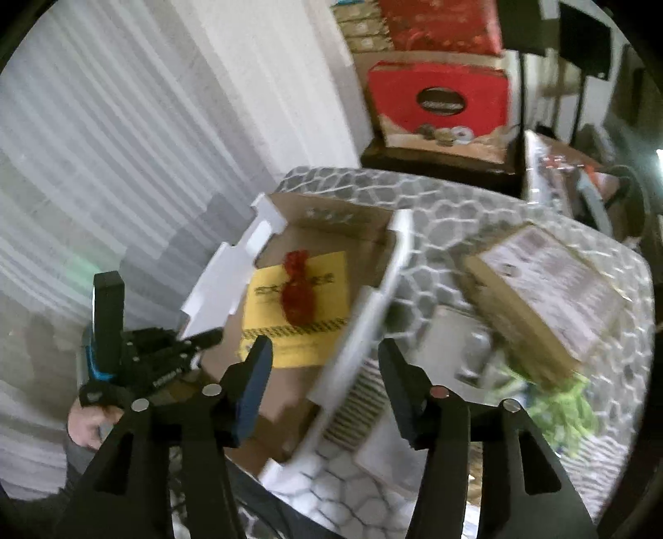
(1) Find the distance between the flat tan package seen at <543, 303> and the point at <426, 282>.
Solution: roughly 4.7 inches
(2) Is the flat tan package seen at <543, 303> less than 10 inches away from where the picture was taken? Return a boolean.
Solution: true
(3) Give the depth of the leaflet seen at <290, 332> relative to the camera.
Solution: Roughly 10.1 inches from the viewpoint.
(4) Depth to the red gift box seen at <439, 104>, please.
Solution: 17.2 inches, roughly.
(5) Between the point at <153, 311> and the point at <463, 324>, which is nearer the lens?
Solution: The point at <463, 324> is closer to the camera.
